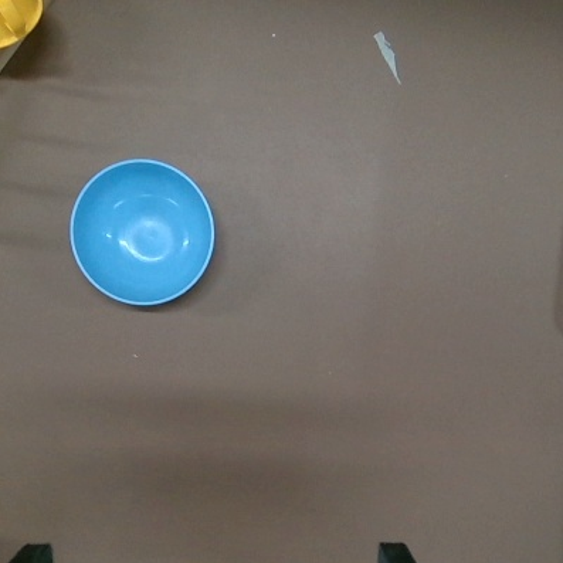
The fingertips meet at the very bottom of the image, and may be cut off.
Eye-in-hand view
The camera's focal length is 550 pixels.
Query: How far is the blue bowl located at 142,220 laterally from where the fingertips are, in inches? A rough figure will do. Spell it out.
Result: Four inches to the left
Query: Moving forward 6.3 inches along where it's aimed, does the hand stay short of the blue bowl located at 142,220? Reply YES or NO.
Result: YES
